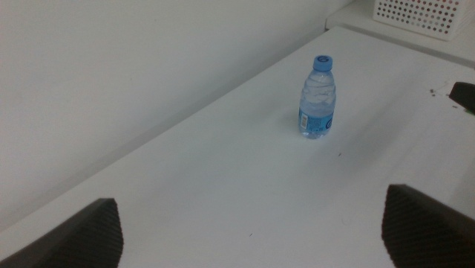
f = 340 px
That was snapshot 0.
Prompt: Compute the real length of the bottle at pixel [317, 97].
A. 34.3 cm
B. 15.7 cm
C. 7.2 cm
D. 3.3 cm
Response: B

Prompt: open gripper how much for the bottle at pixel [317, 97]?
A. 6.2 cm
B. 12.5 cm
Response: A

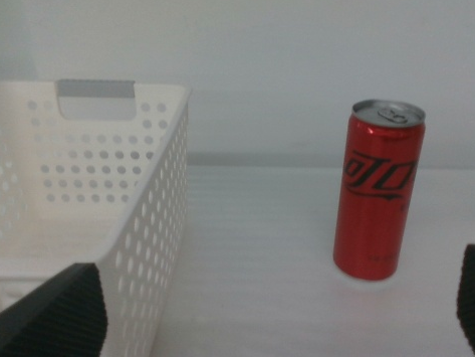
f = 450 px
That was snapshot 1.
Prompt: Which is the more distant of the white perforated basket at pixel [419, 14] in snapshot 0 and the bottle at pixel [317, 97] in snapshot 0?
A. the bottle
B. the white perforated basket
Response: B

